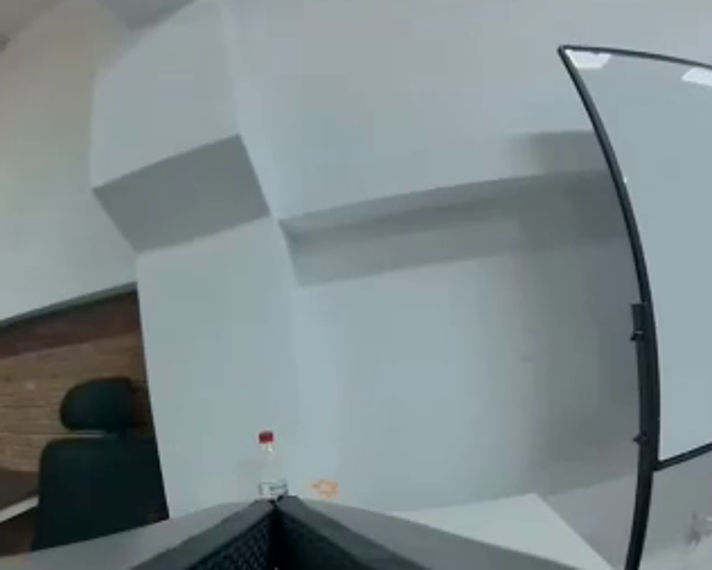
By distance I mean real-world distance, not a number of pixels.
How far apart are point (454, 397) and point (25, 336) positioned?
1.50 metres

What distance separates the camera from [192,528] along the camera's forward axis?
73 millimetres

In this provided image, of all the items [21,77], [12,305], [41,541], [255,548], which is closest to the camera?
[255,548]

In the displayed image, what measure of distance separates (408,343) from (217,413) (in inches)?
19.35

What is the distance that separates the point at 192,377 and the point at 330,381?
13.57 inches

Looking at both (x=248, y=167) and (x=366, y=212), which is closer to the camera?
(x=248, y=167)

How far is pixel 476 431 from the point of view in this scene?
2.659 feet

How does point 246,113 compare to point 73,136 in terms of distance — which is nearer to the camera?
point 246,113

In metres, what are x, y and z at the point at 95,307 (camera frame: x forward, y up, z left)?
(0.921, -0.058, 0.860)

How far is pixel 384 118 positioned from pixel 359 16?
1.144 feet

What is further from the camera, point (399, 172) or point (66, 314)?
point (66, 314)

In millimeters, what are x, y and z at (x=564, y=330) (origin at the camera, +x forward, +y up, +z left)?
(841, -103, -535)

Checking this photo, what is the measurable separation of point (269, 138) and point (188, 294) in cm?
42.8

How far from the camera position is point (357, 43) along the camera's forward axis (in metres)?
0.83

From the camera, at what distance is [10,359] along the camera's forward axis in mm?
897

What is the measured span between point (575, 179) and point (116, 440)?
4.784 feet

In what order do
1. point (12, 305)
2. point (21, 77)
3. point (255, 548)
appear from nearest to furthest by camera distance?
point (255, 548)
point (12, 305)
point (21, 77)

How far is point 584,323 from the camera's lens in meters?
0.84

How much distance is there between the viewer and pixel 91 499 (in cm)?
65.4

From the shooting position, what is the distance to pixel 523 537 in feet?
1.63

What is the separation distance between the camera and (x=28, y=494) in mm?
695

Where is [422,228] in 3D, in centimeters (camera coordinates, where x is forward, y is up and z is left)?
(90.3, 14.5, -17.3)

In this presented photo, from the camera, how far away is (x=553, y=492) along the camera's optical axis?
2.530ft
